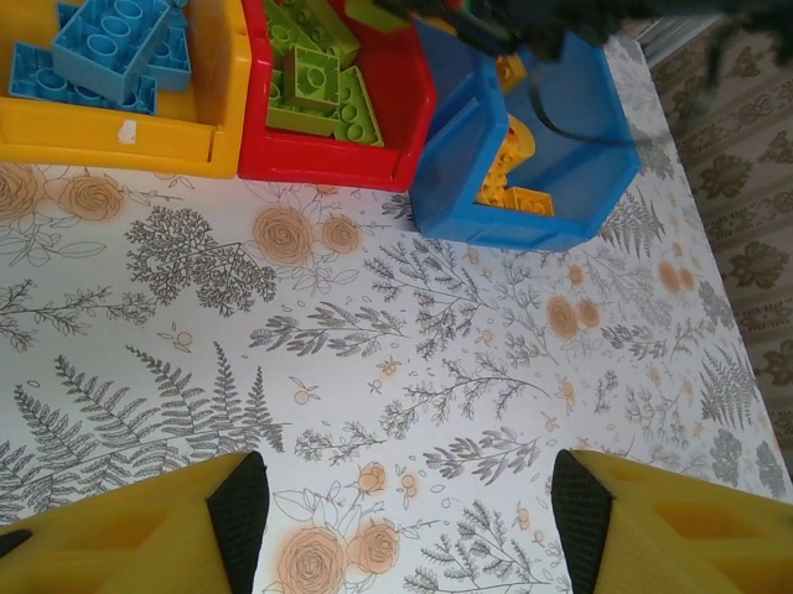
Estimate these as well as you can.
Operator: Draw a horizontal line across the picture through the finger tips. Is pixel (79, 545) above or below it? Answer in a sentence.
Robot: In the picture, pixel (79, 545) is below the finger tips.
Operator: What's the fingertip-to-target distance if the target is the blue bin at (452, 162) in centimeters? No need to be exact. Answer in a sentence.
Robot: The fingertips are 26cm from the blue bin at (452, 162).
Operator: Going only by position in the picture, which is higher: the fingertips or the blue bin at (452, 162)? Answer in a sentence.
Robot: In the picture, the blue bin at (452, 162) appears higher than the fingertips.
